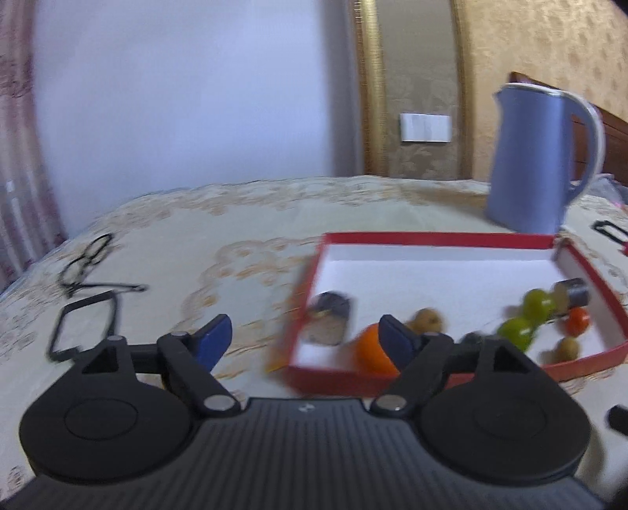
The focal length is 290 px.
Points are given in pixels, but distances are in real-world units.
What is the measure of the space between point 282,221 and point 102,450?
1.394ft

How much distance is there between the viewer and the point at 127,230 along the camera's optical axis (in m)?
0.491

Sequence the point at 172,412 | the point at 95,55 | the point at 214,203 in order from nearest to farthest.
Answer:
1. the point at 172,412
2. the point at 214,203
3. the point at 95,55

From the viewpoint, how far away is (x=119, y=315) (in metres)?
0.271

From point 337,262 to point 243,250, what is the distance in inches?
5.07

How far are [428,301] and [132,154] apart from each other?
101.2cm

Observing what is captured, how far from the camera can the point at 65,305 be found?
0.936 feet

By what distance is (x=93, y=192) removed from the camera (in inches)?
34.98

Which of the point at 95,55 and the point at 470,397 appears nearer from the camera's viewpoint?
the point at 470,397

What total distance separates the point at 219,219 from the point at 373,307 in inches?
12.87

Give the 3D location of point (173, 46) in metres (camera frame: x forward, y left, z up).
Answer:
(0.715, 0.436, 0.663)

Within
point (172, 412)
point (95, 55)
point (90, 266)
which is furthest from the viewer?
point (95, 55)

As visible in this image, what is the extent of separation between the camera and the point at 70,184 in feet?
2.828

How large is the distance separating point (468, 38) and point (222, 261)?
1.017 m

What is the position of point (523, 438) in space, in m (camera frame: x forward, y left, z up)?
(0.038, -0.045, -0.039)

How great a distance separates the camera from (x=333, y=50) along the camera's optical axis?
77.4 centimetres

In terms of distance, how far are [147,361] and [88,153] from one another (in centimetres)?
112.8

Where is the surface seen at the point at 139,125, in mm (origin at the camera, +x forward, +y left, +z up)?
(816, 568, 418)

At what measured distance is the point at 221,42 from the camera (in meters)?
0.736

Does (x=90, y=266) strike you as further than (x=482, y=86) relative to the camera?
No

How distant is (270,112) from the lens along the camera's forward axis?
2.800 feet

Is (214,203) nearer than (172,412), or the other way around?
(172,412)

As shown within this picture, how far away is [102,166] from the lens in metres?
0.855
